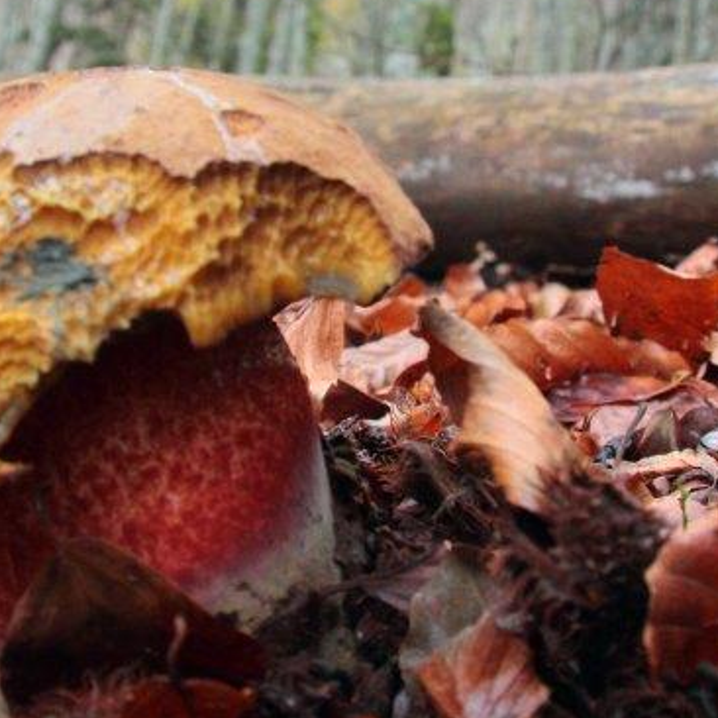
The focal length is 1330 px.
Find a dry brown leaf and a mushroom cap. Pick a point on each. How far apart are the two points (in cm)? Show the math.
Dry brown leaf: at (499, 412), depth: about 25.6 cm
Mushroom cap: at (18, 279), depth: about 21.1 cm
Offset in the image plane: about 8.4 cm
Depth offset = 25.6 - 21.1 = 4.5 cm
Distance = sqrt(offset in the image plane^2 + depth offset^2) = sqrt(8.4^2 + 4.5^2) = 9.5 cm
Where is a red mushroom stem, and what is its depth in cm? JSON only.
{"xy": [136, 493], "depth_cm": 24.2}
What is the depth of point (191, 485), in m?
0.24
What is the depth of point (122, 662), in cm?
22.2
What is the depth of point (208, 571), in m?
0.24
